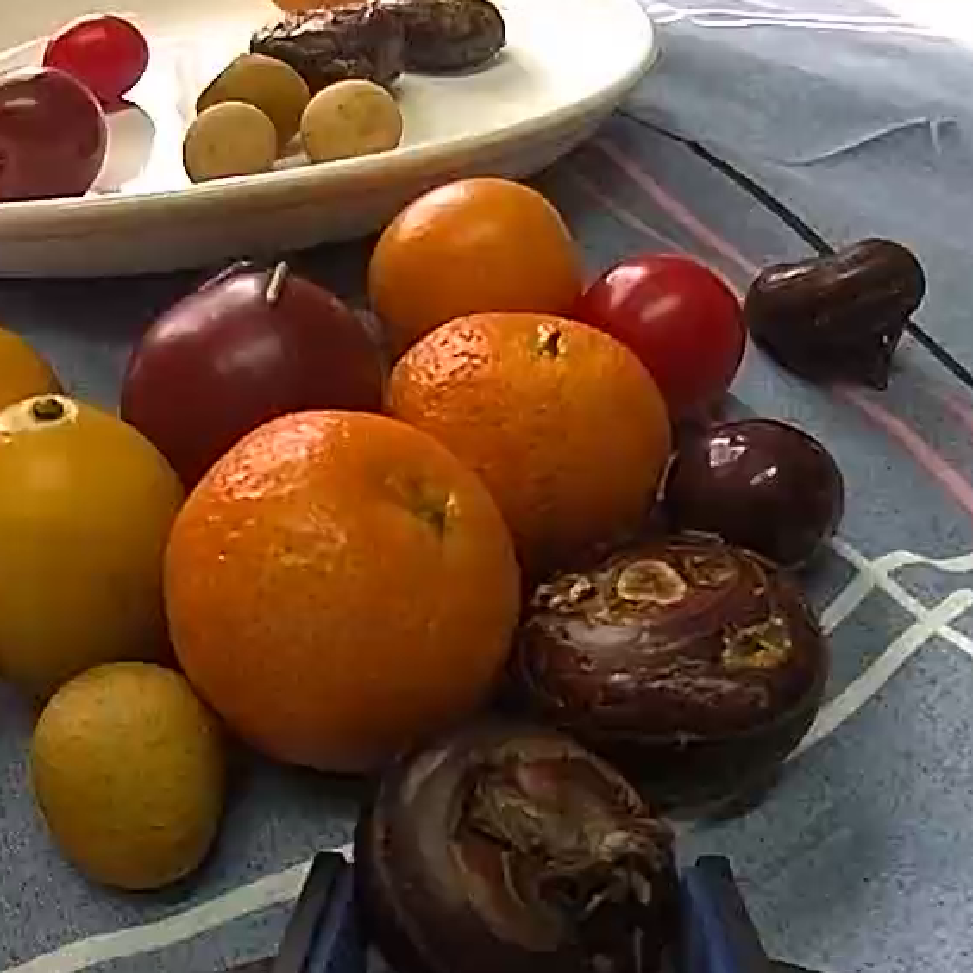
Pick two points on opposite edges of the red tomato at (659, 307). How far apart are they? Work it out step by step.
True span ≈ 2.9 cm
Endpoints: (617, 265), (731, 379)
Apparent span = √((731 - 617)² + (379 - 265)²) = 161 px
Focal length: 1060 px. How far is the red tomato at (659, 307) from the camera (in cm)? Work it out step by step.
Depth = focal length × true span / apparent span = 1060 × 2.9 / 161 = 19.1 cm
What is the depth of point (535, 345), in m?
0.150
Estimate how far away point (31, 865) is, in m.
0.127
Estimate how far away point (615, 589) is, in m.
0.139
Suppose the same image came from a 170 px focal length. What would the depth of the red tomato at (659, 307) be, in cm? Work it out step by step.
Depth = focal length × true span / apparent span = 170 × 2.9 / 161 = 3.1 cm
